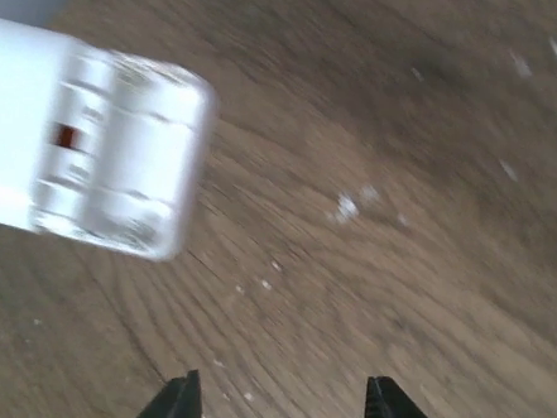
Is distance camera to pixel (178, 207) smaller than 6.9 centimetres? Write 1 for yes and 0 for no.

0

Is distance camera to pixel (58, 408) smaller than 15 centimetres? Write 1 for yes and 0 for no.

0

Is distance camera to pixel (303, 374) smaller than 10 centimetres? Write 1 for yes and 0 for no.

0

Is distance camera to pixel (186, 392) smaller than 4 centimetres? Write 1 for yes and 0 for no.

0

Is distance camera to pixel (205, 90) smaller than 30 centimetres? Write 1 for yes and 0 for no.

1

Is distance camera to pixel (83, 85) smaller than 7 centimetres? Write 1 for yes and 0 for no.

0

